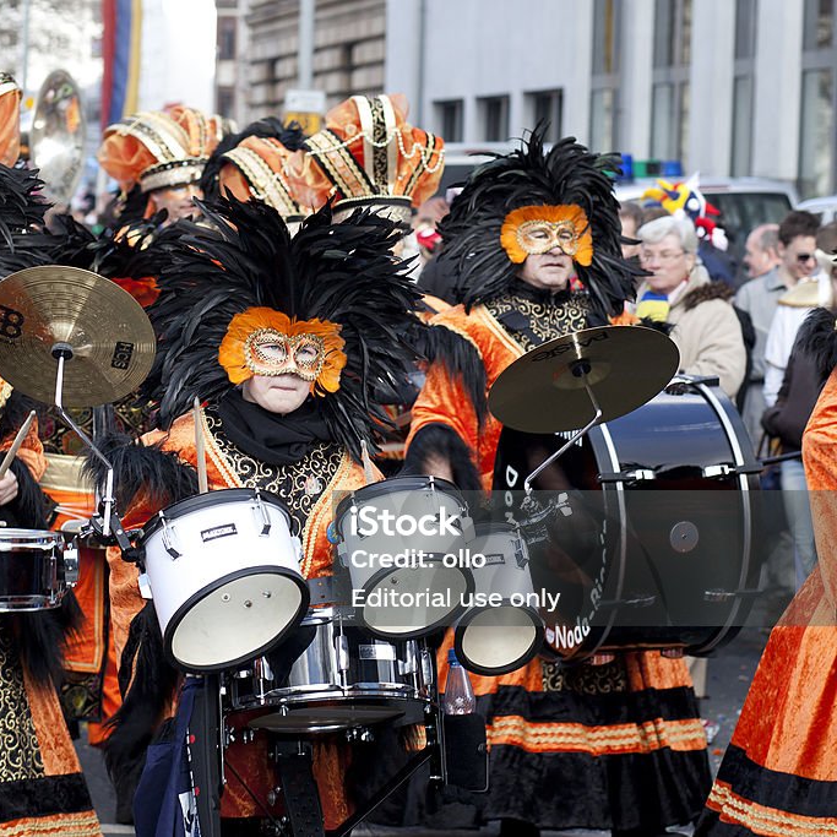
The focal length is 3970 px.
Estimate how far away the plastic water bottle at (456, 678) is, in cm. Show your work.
Edges: (452, 648), (457, 716)
True span: about 16.4 cm
Span in pixels = sqrt((457 - 452)^2 + (716 - 648)^2) = 68 px
Depth = focal length * true span / span in pixels = 3970 * 16.4 / 68 = 957.5 cm
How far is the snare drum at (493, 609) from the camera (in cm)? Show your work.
Edges: (513, 526), (487, 676)
True span: about 36.5 cm
Span in pixels = sqrt((513 - 487)^2 + (676 - 526)^2) = 152 px
Depth = focal length * true span / span in pixels = 3970 * 36.5 / 152 = 953.3 cm
